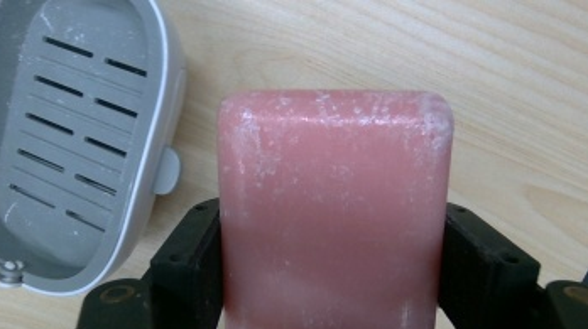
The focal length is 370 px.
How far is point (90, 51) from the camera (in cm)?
14.6
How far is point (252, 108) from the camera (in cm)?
7.4
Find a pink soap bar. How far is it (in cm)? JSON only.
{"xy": [335, 245], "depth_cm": 7.8}
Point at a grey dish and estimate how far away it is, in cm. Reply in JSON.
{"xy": [65, 144], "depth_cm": 15.2}
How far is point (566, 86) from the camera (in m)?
0.19
